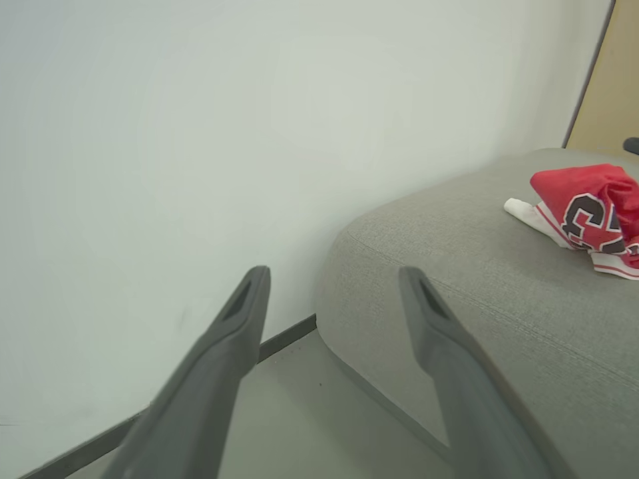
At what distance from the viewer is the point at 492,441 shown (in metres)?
0.06

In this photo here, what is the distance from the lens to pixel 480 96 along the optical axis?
31.79 inches

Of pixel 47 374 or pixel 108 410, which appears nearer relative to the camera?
pixel 47 374

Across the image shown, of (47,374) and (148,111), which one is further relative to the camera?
(47,374)

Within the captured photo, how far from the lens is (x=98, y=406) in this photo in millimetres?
488

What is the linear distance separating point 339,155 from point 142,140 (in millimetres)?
315

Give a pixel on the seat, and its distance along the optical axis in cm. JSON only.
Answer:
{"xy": [514, 320], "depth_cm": 33.1}

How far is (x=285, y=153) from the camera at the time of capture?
51.4cm

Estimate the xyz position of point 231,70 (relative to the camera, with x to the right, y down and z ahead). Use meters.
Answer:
(-0.110, -0.213, 0.410)

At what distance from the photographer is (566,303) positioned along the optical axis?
32.1cm

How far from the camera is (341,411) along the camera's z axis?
59.1 centimetres

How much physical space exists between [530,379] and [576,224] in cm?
16.7

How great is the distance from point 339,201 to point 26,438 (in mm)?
581

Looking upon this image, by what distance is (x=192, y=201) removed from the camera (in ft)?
1.48

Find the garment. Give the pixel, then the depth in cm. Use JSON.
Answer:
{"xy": [615, 220], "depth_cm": 29.1}

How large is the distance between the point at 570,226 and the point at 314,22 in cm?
41.9

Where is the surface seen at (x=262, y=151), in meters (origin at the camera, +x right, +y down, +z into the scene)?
(-0.083, -0.130, 0.486)

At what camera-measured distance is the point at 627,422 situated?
10.16 inches

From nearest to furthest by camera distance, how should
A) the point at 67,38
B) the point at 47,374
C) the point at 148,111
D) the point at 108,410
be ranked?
the point at 67,38 < the point at 148,111 < the point at 47,374 < the point at 108,410
